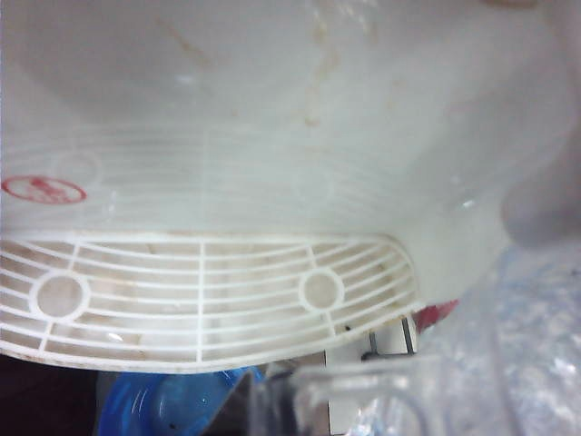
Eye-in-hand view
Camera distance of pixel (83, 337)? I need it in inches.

7

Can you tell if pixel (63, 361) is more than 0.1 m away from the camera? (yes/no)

Yes.

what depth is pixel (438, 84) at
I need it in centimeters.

10

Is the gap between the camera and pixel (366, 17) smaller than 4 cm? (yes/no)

No.

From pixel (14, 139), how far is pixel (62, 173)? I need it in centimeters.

2

